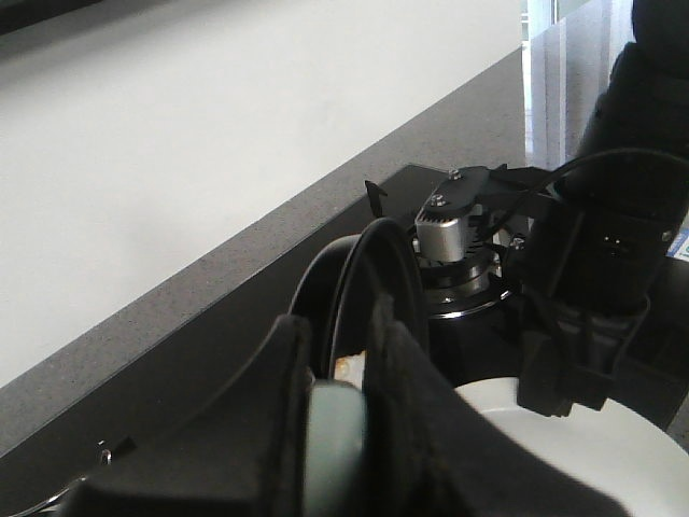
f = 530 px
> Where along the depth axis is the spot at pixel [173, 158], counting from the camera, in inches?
Roughly 24.0 in.
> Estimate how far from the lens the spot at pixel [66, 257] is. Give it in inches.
Its depth is about 21.9 in.
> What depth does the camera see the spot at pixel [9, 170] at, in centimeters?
The depth is 49.5 cm.
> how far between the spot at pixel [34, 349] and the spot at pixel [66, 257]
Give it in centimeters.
10.3 cm
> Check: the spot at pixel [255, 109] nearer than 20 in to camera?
no
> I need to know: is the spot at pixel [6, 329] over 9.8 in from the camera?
yes
